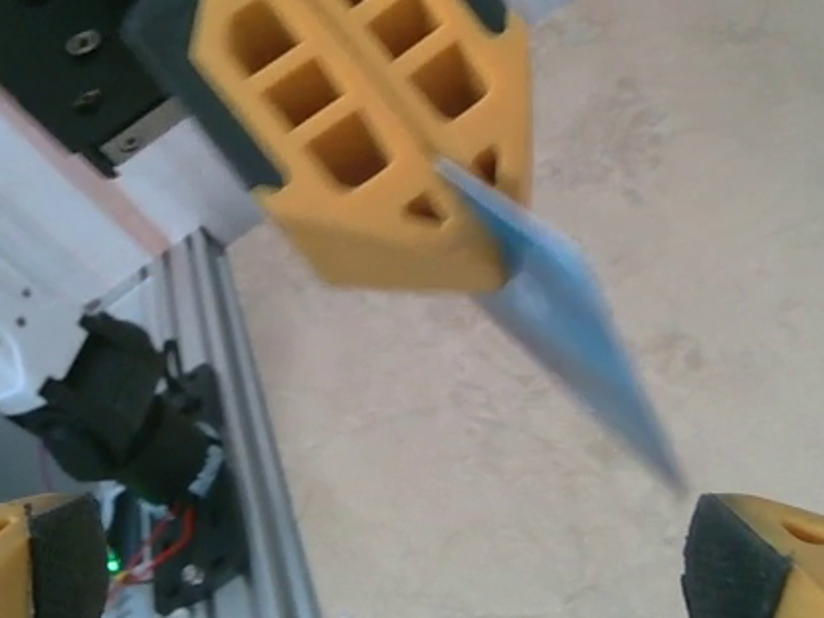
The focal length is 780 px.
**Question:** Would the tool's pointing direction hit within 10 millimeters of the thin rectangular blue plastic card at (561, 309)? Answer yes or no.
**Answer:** No.

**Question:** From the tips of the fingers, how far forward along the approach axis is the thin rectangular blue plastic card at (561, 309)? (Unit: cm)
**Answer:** 3.1 centimeters.

